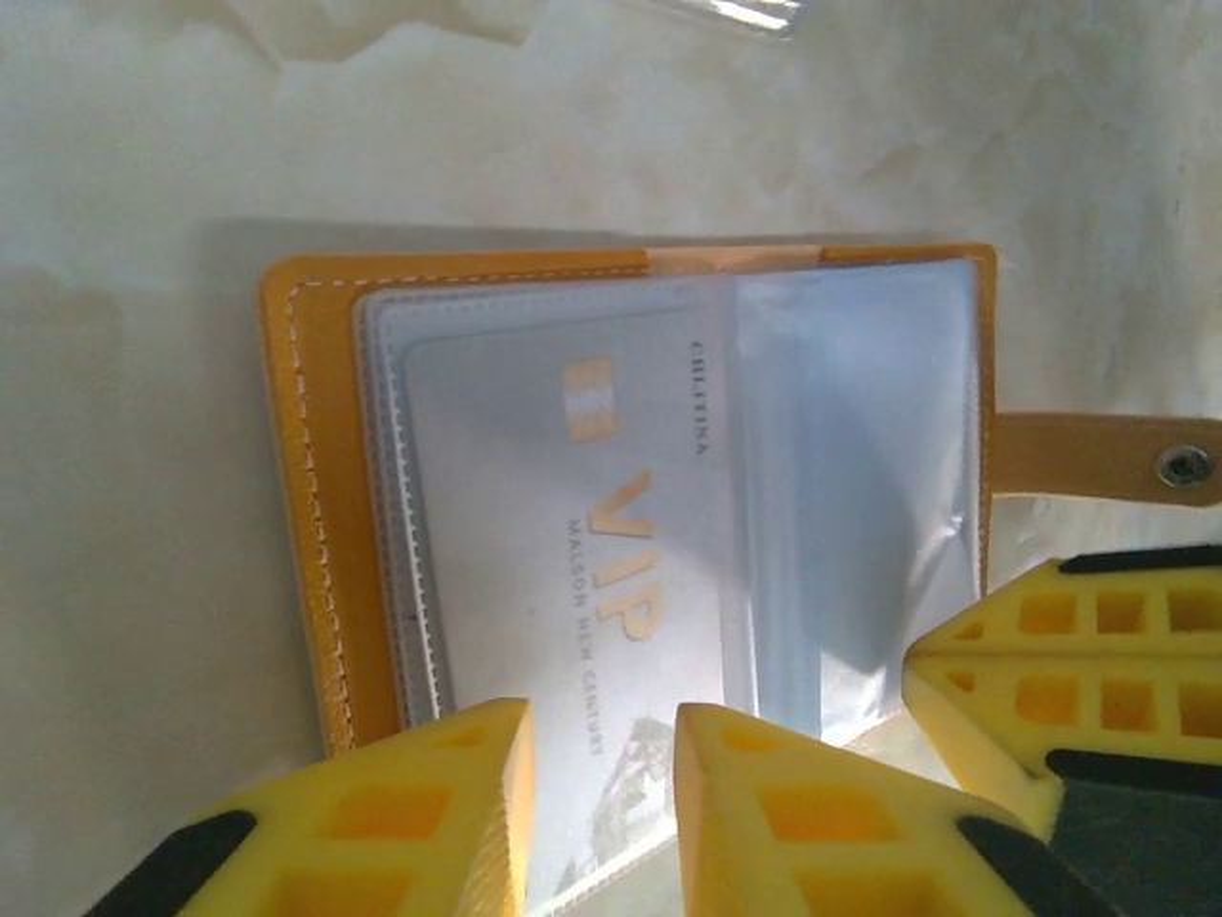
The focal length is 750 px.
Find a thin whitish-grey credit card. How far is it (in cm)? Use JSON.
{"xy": [569, 469], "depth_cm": 10.8}
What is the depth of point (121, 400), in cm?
8.3
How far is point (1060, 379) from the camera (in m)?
0.210
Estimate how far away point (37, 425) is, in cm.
7.9
